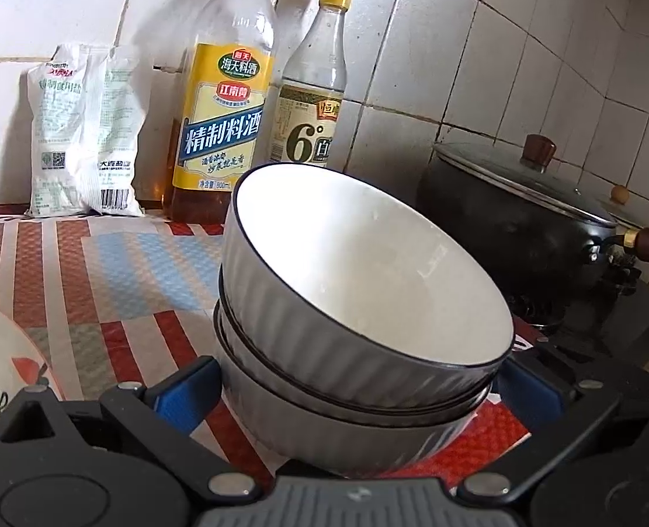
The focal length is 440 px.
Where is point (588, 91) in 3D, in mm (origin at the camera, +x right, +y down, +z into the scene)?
(607, -402, 820)

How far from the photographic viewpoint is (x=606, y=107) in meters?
0.889

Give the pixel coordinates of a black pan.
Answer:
[521,223]

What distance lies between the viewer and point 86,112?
0.318 metres

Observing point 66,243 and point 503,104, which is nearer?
point 66,243

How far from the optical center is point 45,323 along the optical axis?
0.211m

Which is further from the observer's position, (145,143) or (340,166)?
(340,166)

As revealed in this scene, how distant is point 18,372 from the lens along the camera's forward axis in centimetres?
12.5

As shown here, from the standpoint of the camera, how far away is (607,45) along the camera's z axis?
78.6 centimetres

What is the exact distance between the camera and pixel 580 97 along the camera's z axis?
2.655 feet

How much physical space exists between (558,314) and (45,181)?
557mm

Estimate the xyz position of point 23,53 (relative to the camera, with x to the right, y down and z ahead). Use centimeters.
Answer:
(-26.9, -18.0, 28.1)

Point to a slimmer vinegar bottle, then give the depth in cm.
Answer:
[314, 89], 39.5 cm

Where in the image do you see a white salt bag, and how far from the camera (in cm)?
[83,136], 31.6 cm

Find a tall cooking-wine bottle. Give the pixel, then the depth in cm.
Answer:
(224,89), 34.4 cm

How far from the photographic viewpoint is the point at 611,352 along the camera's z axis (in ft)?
1.542

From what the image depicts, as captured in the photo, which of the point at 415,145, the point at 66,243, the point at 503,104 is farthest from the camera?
the point at 503,104

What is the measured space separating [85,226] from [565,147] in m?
0.956

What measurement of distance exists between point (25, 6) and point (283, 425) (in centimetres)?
39.1

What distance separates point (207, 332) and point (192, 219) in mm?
170

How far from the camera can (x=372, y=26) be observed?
0.465 meters
